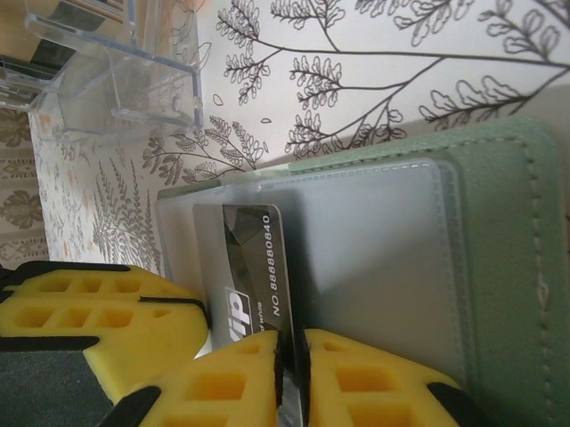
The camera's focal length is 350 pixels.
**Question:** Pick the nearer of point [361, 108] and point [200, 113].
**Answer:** point [361, 108]

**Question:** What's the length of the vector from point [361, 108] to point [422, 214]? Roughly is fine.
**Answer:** 3 cm

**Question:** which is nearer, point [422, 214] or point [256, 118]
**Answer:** point [422, 214]

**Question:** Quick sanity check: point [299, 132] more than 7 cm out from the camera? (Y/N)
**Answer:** Y

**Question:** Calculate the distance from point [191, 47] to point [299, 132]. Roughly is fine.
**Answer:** 7 cm

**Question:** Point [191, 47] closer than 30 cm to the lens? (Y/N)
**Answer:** Y

